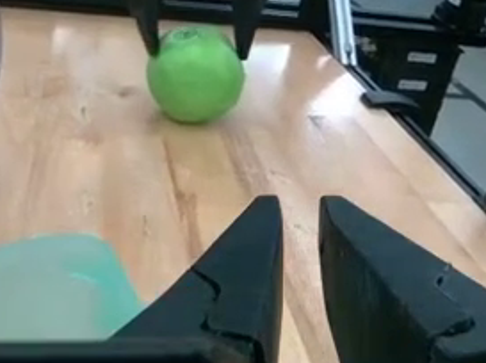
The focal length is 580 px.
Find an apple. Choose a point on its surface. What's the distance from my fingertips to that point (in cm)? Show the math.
Where the fingertips would meet: at (298, 216), depth ≈ 11.0 cm
Apple: at (196, 79), depth ≈ 45.5 cm
Forward = object depth - fingertip depth = 45.5 - 11.0 = 34.5 cm
Right of the fingertips ≈ -4.8 cm
Down from the fingertips ≈ -4.7 cm
Total distance = √(forward² + right² + down²) = √(34.5² + (-4.8)² + (-4.7)²) = 35.1 cm
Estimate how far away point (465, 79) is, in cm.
339.6
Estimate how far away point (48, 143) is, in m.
0.424
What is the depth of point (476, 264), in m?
0.380
